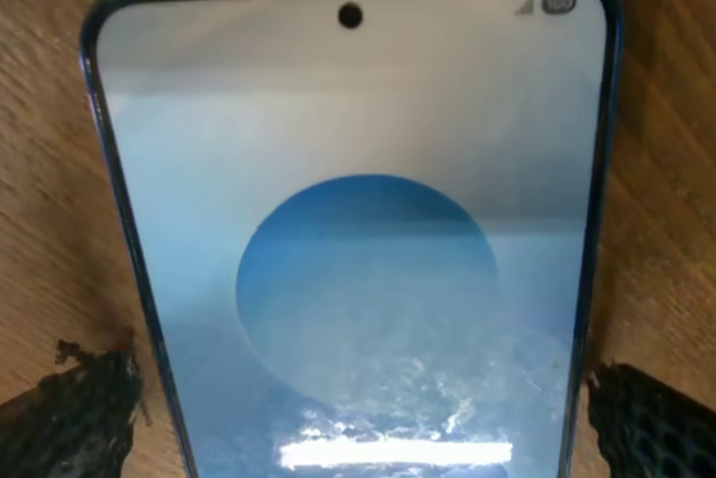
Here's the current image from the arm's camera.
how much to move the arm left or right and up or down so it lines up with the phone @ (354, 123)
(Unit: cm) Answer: 0.2 left, 5.0 up
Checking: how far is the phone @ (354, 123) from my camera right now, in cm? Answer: 7.8
